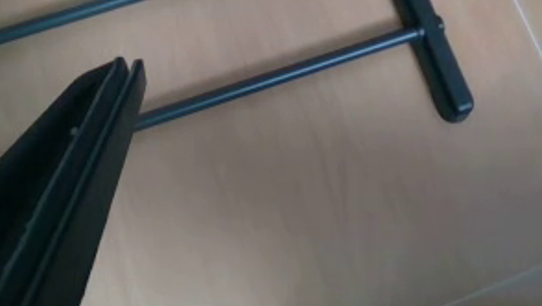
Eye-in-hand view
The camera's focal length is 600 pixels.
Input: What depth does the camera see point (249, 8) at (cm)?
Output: 76.3 cm
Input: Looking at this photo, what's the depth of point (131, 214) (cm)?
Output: 72.6 cm
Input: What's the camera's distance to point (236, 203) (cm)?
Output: 72.4 cm
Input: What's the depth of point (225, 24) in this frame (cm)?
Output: 76.0 cm
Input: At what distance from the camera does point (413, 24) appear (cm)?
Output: 73.8 cm
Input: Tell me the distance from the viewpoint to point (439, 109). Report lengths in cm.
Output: 73.0 cm
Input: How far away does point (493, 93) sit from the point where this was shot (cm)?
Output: 73.6 cm
